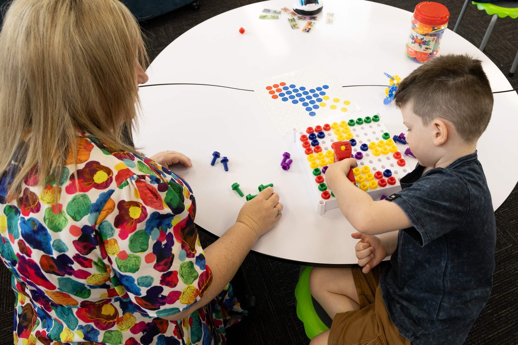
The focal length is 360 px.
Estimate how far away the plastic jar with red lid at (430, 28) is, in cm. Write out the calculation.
Edges: (433, 1), (420, 62)
Real size ≈ 22.2 cm
Size in the image = sqrt((433 - 420)^2 + (62 - 1)^2) = 62 px
Depth = focal length * real size / size in the image = 360 * 22.2 / 62 = 128.9 cm
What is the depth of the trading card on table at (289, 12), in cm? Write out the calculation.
Edges: (282, 7), (296, 15)
Real size ≈ 7.2 cm
Size in the image = sqrt((296 - 282)^2 + (15 - 7)^2) = 16 px
Depth = focal length * real size / size in the image = 360 * 7.2 / 16 = 162.0 cm
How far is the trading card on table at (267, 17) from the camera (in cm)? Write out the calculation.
Edges: (259, 16), (278, 16)
Real size ≈ 8.9 cm
Size in the image = 278 - 259 = 19 px
Depth = focal length * real size / size in the image = 360 * 8.9 / 19 = 168.6 cm
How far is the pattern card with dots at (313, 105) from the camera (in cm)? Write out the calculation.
Edges: (252, 84), (360, 110)
Real size ≈ 38.8 cm
Size in the image = sqrt((360 - 252)^2 + (110 - 84)^2) = 111 px
Depth = focal length * real size / size in the image = 360 * 38.8 / 111 = 125.8 cm
